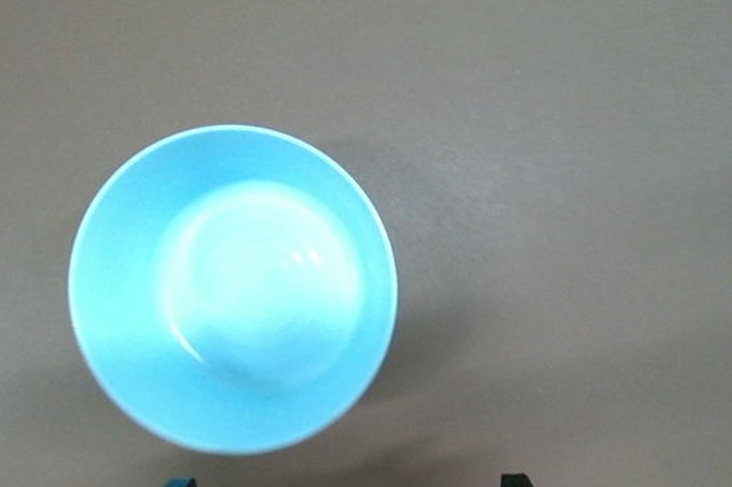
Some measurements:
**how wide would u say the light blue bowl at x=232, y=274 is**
approximately 12.3 centimeters

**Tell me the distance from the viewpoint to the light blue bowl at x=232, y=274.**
approximately 23.3 centimeters

